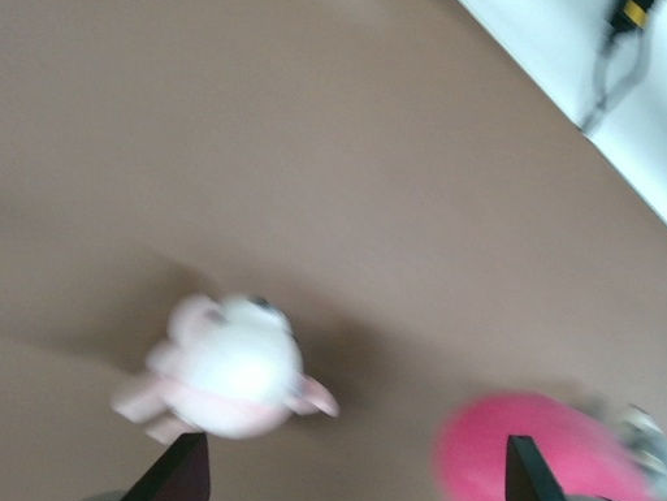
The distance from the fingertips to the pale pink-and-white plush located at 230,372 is 23.5 cm.
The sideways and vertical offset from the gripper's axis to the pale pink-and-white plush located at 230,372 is 10.7 cm left and 3.0 cm down.
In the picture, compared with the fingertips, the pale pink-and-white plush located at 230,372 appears higher.
